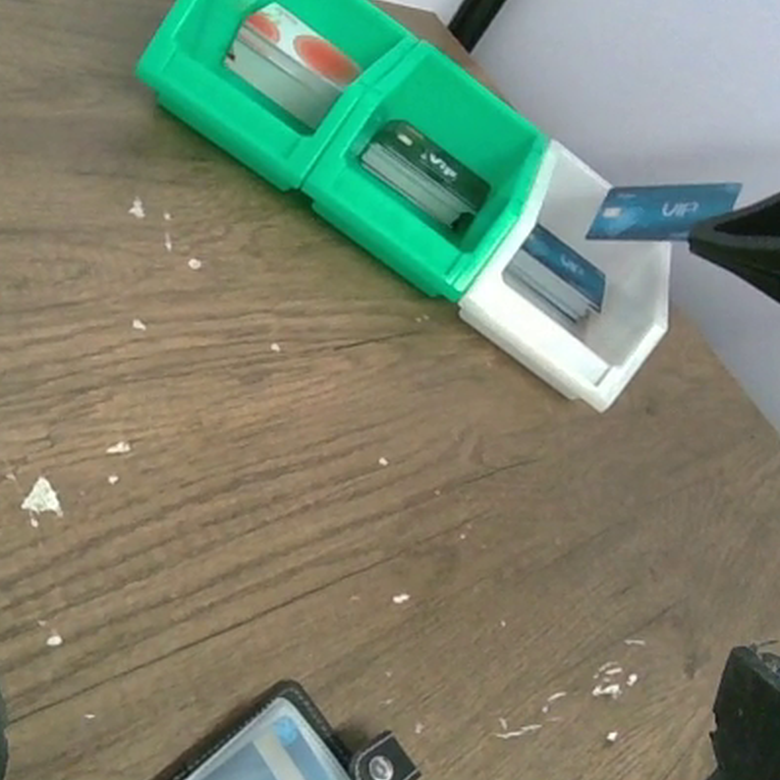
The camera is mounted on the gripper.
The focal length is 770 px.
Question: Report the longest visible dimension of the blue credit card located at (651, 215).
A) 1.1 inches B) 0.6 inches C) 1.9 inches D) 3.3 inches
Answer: D)

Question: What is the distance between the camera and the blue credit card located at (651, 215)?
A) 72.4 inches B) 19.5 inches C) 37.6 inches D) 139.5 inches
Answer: B)

